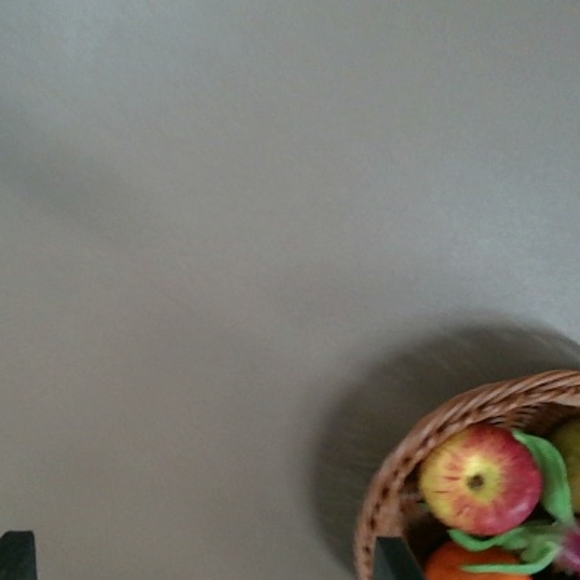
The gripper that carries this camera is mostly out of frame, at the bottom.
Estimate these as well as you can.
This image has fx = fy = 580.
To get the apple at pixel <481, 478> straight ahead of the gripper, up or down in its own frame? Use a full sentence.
For pointing at the apple at pixel <481, 478>, the required vertical shift in gripper coordinates is down.
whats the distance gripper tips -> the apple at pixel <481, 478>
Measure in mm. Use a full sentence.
The apple at pixel <481, 478> lies roughly 246 millimeters from the fingertips.
